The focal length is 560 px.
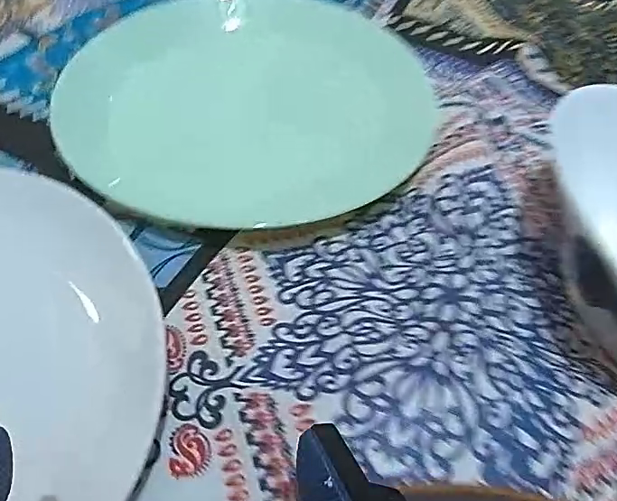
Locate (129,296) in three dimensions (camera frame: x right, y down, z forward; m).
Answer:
(-0.058, 0.015, 0.175)

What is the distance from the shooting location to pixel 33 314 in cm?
17.3

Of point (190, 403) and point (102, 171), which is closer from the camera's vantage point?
point (190, 403)

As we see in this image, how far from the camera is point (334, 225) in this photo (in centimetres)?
21.9

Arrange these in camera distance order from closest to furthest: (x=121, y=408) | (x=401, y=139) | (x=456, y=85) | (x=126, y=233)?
(x=121, y=408) → (x=126, y=233) → (x=401, y=139) → (x=456, y=85)

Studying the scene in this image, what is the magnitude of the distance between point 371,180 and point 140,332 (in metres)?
0.11

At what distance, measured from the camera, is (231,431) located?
0.16 m

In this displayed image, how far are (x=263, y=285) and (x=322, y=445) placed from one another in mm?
99

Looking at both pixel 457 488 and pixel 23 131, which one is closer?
pixel 457 488

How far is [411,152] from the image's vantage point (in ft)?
0.77

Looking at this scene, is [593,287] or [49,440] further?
[593,287]

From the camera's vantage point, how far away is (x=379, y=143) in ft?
0.80

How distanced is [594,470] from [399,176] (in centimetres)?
13.1

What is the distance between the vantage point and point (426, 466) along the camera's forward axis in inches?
5.73

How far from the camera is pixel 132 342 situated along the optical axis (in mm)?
165

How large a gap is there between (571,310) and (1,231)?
0.22m

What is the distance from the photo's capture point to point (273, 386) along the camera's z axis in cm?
16.7

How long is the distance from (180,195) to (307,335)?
79 millimetres

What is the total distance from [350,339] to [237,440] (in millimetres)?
48

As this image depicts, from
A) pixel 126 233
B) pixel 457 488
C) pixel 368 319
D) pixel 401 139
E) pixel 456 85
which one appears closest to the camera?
pixel 457 488

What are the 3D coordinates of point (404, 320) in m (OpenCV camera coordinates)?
(0.032, 0.022, 0.181)

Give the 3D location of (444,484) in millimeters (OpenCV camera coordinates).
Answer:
(41, 62, 142)

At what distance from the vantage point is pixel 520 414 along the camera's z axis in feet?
0.50
